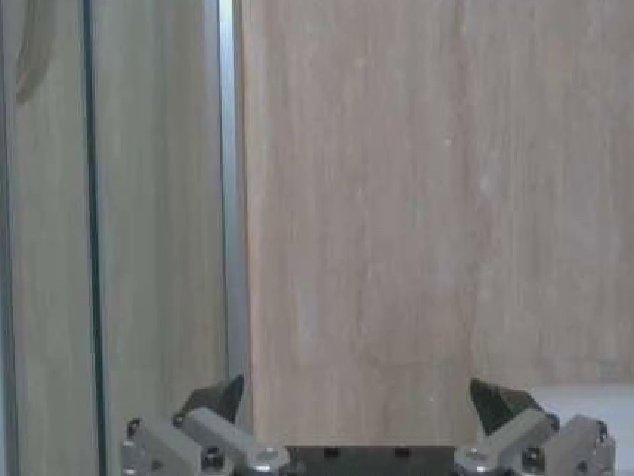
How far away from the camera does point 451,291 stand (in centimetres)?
75.1

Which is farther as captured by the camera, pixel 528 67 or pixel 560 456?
pixel 528 67

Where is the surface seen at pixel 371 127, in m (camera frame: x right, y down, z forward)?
(0.088, -0.133, 0.773)

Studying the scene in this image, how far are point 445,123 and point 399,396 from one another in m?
0.335

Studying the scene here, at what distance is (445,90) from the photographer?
756mm

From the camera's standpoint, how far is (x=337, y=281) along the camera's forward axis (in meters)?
0.773

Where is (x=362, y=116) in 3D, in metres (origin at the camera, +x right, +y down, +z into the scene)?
(0.074, -0.148, 0.776)

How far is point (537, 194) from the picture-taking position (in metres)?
0.735

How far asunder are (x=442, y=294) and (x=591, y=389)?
9.43 inches

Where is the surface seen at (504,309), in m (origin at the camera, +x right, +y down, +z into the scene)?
(0.297, 0.086, 0.744)

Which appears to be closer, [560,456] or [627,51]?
[560,456]

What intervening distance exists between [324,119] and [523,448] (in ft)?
2.227

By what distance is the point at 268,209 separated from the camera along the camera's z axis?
796mm

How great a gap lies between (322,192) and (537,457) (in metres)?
0.662

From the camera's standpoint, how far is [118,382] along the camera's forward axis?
466 millimetres

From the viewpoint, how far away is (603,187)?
72.3cm

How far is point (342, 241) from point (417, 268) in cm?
12.5

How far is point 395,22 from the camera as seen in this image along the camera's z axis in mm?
773

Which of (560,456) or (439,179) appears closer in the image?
(560,456)

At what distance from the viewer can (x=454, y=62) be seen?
0.755m

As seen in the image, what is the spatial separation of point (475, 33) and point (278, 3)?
324 mm
